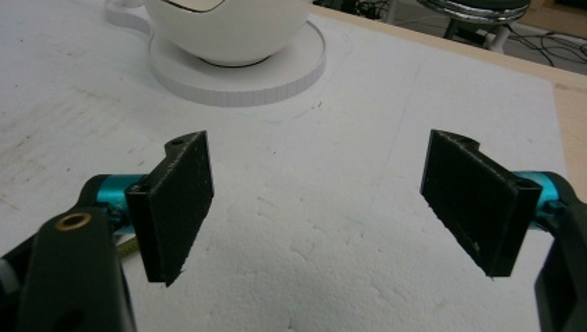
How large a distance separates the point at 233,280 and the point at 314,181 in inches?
3.12

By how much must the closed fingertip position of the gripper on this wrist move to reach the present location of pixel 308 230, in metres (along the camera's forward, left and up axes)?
(0.062, 0.000, -0.031)

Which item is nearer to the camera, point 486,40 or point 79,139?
point 79,139

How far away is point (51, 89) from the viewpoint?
0.803 feet

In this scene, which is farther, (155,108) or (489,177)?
(155,108)

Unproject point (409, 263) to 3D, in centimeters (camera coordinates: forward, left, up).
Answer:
(16.4, -6.3, -5.4)

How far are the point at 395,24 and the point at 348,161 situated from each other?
1.98 metres

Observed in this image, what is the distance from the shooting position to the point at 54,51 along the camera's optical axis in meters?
0.28

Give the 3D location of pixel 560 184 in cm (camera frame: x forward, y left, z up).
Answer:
(7.9, -7.1, -0.5)

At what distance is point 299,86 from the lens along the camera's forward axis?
0.842ft

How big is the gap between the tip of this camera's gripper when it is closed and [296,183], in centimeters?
8.4

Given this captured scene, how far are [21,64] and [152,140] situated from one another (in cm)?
16.6

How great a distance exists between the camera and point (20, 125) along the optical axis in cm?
21.5

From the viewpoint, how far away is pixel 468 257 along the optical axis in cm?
16.8

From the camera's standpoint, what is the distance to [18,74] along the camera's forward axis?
255mm

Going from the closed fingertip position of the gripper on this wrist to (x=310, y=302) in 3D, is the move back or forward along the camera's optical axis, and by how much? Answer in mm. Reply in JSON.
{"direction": "forward", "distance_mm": 35}

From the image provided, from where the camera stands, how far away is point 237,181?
0.635ft

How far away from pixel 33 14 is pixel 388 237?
16.71 inches

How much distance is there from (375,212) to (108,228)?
15.1 cm

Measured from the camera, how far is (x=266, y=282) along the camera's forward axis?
0.501ft

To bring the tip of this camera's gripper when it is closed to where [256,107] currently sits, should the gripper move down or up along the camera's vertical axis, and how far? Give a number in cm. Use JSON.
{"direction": "up", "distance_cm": 5.4}

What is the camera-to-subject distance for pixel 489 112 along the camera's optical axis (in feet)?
0.85

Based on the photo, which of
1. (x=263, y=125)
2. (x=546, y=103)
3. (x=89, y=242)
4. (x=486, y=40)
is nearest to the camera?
(x=89, y=242)

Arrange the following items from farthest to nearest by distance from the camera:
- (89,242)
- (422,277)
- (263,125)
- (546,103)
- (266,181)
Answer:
(546,103), (263,125), (266,181), (422,277), (89,242)

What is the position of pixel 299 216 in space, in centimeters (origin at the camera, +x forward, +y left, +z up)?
(18.0, -0.4, -3.0)

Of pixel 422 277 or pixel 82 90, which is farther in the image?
pixel 82 90
